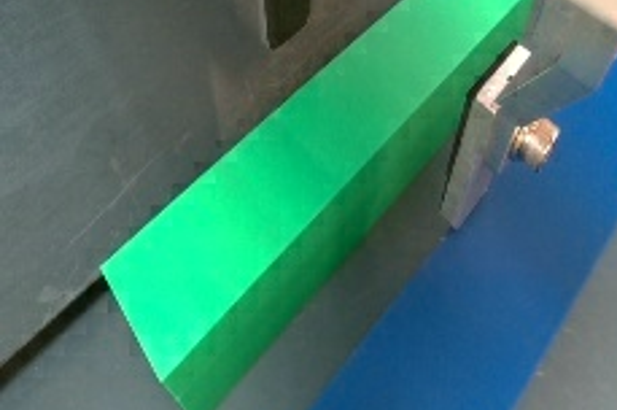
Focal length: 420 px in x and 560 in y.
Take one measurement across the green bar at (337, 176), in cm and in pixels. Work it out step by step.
Actual span ≈ 5.3 cm
Edge pixels: (271, 118), (380, 214)
Apparent span = √((380 - 271)² + (214 - 118)²) = 145 px
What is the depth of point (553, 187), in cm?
13.9
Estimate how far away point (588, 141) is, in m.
0.148
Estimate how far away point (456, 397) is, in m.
0.109
